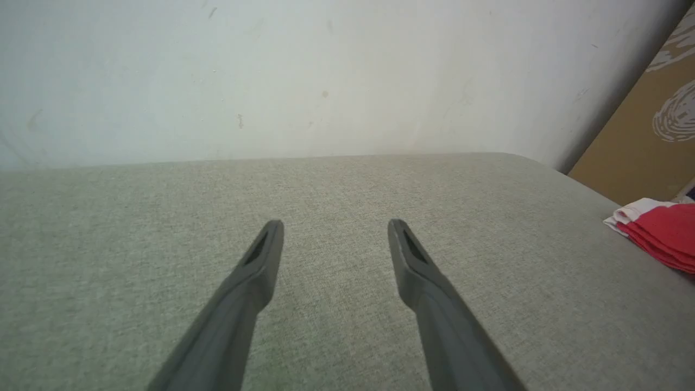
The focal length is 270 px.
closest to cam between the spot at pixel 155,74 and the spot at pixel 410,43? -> The spot at pixel 155,74 is closer to the camera.
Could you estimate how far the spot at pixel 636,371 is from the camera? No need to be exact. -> It's roughly 0.15 m from the lens.
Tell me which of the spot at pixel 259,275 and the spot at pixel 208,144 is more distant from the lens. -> It's the spot at pixel 208,144.
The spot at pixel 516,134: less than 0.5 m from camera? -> Nope
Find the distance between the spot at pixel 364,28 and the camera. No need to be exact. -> 0.39 m, roughly.
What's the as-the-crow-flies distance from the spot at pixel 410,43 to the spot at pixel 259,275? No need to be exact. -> It's about 0.46 m.
